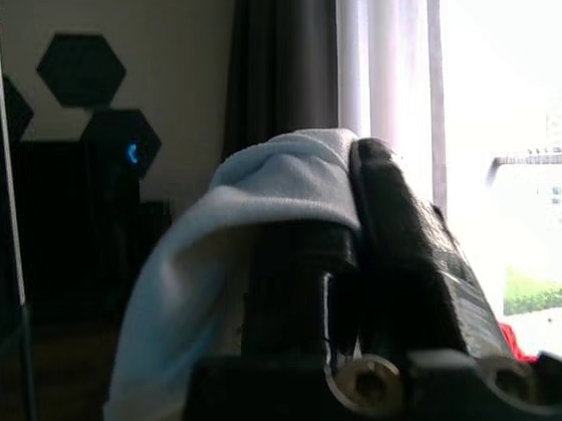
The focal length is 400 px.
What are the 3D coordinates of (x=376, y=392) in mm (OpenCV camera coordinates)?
(16, 31, 69)

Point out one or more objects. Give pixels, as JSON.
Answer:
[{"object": "cloth", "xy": [262, 209]}]

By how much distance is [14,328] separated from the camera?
2.872ft

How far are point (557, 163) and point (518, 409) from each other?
3.628 ft

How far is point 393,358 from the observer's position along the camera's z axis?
0.075 meters

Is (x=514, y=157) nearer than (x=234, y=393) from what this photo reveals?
No

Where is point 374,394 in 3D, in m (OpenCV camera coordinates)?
(0.016, 0.031, 0.068)

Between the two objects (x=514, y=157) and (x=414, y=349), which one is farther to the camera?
(x=514, y=157)

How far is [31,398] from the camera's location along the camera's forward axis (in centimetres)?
92.7

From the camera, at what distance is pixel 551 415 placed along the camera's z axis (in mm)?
62

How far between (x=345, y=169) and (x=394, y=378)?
0.039 meters

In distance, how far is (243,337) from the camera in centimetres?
7.3

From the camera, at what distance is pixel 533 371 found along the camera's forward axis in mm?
62

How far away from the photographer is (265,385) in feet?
0.213

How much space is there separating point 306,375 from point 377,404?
13 mm

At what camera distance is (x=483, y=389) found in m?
0.065
